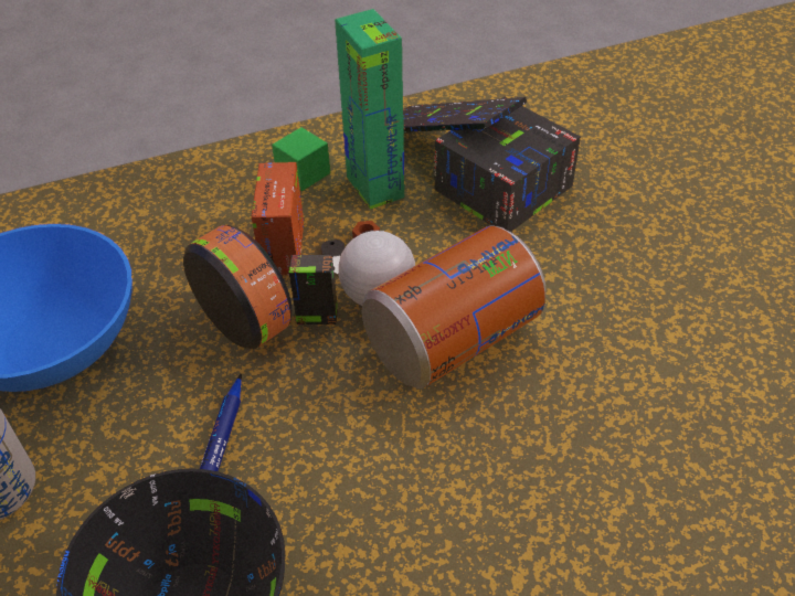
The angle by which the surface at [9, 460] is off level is 90°.
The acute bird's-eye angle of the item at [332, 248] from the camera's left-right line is 78°.
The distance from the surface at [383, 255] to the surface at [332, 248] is 8.9 cm.
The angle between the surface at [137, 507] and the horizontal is 70°.
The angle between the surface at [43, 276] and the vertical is 41°.
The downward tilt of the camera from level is 47°.
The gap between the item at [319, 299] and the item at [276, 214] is 3.4 cm.
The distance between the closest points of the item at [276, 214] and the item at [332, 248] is 1.6 cm.
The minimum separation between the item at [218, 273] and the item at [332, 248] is 6.4 cm.
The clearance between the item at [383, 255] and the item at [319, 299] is 0.4 cm.
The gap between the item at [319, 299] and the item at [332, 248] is 3.3 cm.
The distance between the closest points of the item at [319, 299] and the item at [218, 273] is 1.0 cm.
